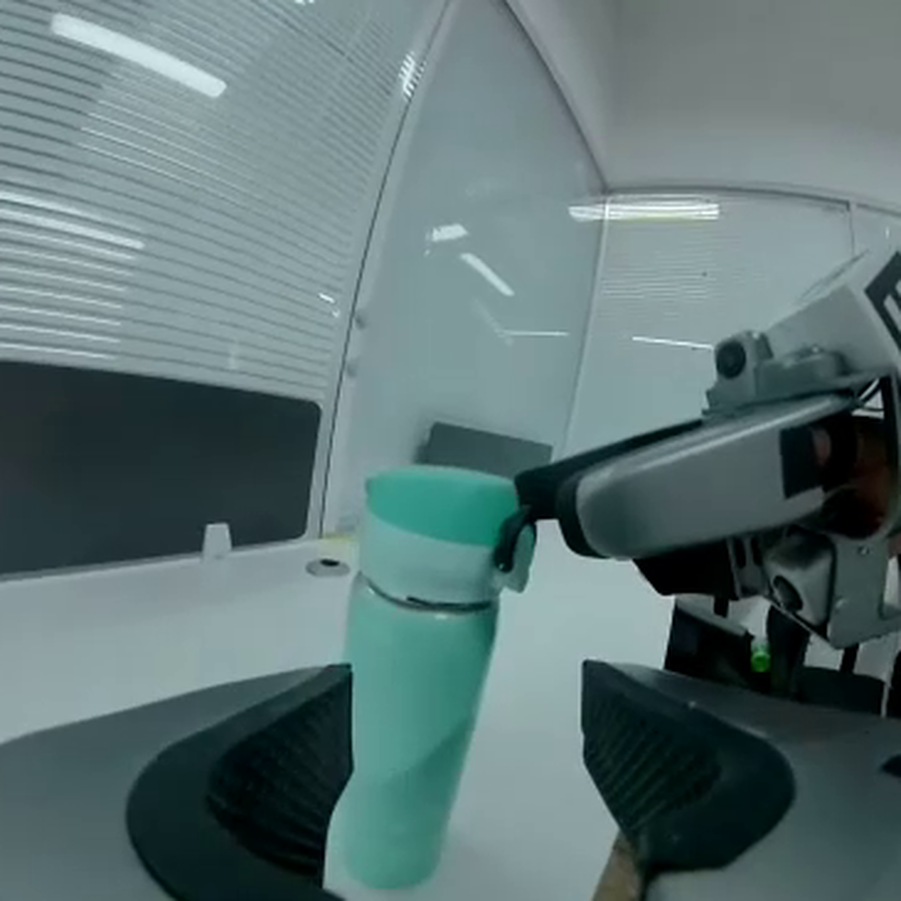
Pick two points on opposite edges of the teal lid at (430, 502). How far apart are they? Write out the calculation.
True span: about 4.9 cm
Endpoints: (368, 493), (512, 514)
Apparent span = sqrt((512 - 368)^2 + (514 - 493)^2) = 146 px
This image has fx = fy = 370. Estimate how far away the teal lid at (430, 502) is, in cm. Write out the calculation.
Depth = focal length * true span / apparent span = 370 * 4.9 / 146 = 12.4 cm
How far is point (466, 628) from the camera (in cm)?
12.4
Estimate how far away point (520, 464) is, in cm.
130.3
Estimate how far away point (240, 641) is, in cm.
33.1
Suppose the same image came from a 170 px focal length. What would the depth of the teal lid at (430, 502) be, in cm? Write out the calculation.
Depth = focal length * true span / apparent span = 170 * 4.9 / 146 = 5.7 cm
